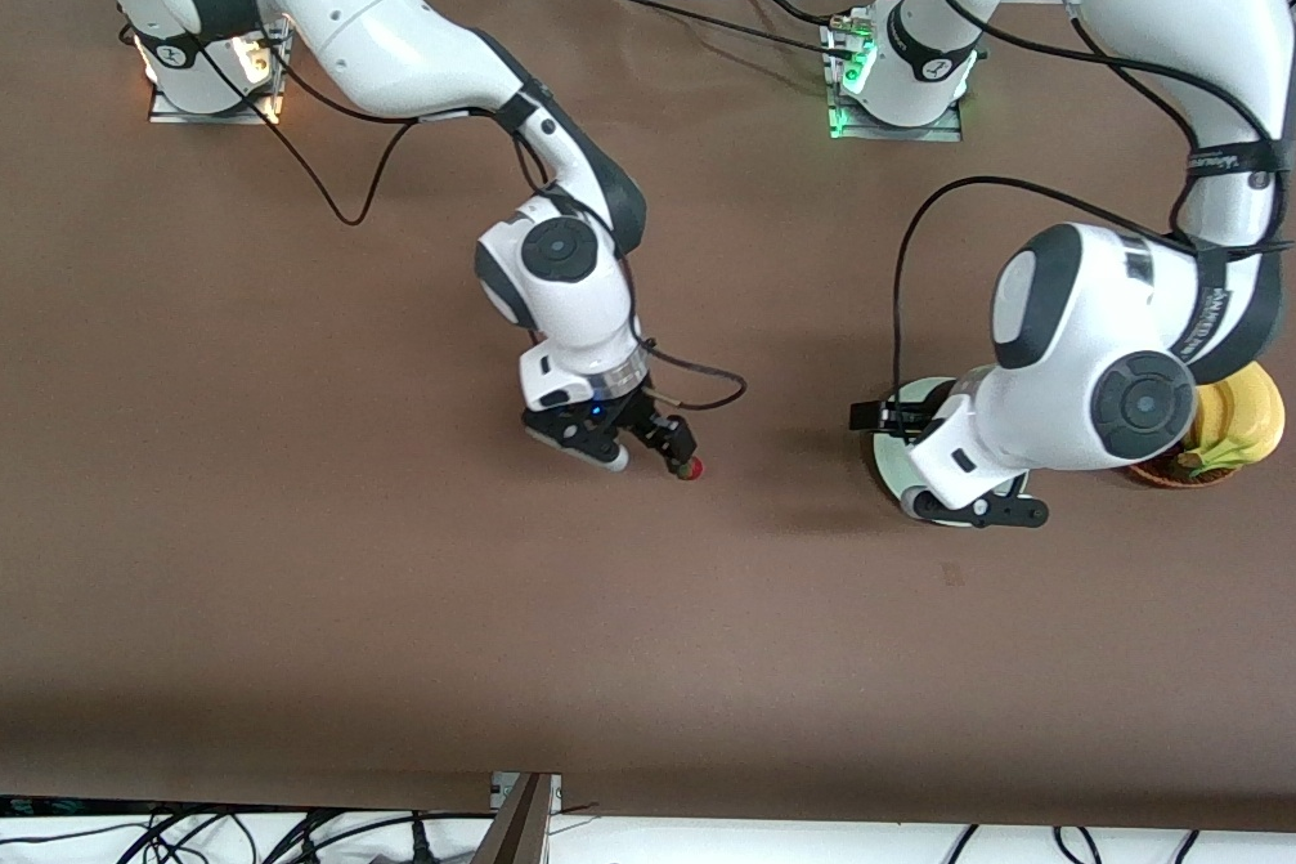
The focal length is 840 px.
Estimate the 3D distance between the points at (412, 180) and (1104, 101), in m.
1.05
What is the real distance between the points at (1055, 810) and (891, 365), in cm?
55.6
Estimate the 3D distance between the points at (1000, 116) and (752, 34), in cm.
39.0
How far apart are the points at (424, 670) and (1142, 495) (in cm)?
93.6
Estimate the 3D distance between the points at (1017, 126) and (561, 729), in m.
1.08
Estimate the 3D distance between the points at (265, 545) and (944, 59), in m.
1.10
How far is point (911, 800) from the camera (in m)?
0.96
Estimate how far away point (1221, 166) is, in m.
0.59
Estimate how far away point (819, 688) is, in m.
1.00
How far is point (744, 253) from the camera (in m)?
1.18
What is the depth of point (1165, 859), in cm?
95.1
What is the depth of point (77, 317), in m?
1.15
